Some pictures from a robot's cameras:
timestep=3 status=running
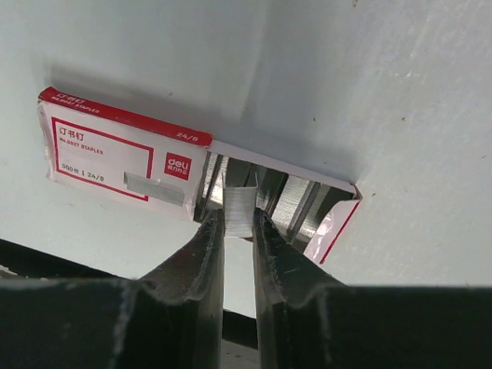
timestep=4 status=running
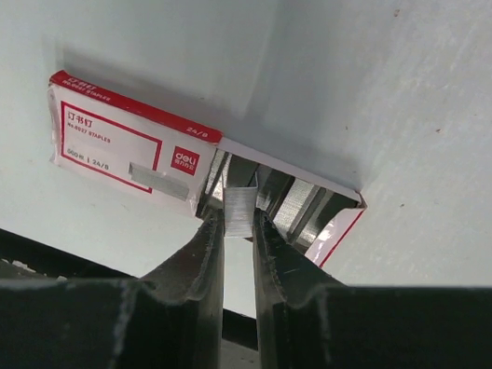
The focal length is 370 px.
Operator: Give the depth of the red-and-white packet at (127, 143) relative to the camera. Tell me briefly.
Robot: Its depth is about 5.5 inches.
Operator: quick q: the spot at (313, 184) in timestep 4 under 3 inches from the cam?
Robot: No
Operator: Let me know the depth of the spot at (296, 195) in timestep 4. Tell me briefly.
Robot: I'd estimate 5.6 inches.
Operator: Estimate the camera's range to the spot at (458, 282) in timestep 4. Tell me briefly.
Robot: I'd say 6.2 inches.
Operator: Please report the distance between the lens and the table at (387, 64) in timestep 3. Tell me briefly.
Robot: Depth: 4.5 inches.
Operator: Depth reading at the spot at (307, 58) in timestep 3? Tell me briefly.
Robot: 4.7 inches.
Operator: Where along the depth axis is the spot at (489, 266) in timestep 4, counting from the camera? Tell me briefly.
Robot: I'd say 5.9 inches.
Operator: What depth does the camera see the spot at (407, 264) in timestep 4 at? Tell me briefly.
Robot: The camera is 6.2 inches from the spot at (407, 264) in timestep 4.
